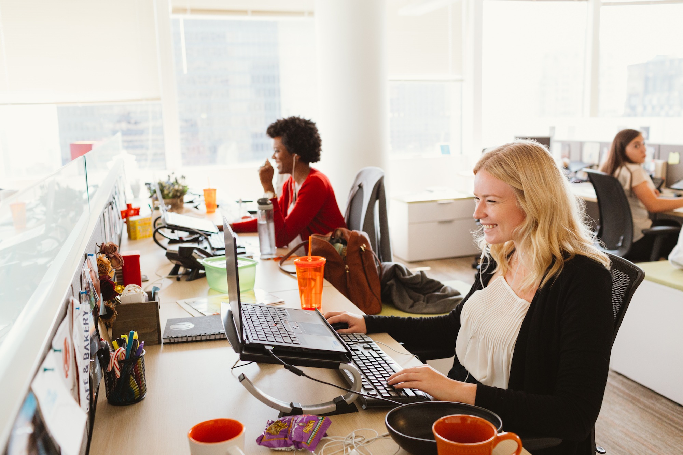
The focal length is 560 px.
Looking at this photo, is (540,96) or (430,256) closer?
(430,256)

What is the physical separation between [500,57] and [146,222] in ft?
14.2

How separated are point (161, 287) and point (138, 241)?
3.10 feet

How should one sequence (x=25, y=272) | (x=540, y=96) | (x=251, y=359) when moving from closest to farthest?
1. (x=25, y=272)
2. (x=251, y=359)
3. (x=540, y=96)

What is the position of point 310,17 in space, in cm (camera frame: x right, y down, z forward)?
(-30, -200, 533)

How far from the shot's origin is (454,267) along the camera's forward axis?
15.7ft

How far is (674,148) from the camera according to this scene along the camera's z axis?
434 centimetres

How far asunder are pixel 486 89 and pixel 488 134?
0.48m

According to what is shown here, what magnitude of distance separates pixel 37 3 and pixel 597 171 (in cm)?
447

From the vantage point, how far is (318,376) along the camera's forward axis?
4.18 feet

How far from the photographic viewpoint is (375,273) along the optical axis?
83.1 inches

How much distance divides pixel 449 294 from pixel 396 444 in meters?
1.31

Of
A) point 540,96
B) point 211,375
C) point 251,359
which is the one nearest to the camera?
point 251,359

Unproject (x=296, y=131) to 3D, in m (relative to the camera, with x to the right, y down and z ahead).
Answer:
(-0.24, -0.51, 3.00)

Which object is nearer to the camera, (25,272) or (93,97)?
(25,272)

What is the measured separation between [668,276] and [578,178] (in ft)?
8.38

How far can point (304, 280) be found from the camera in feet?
5.44

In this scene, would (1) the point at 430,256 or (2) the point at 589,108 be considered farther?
(2) the point at 589,108

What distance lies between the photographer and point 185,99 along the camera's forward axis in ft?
17.1

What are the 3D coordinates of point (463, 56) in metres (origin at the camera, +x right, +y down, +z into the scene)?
(1.28, -1.79, 5.84)

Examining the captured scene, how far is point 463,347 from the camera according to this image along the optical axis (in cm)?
143

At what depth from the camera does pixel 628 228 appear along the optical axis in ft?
11.2

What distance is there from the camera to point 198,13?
5039 mm
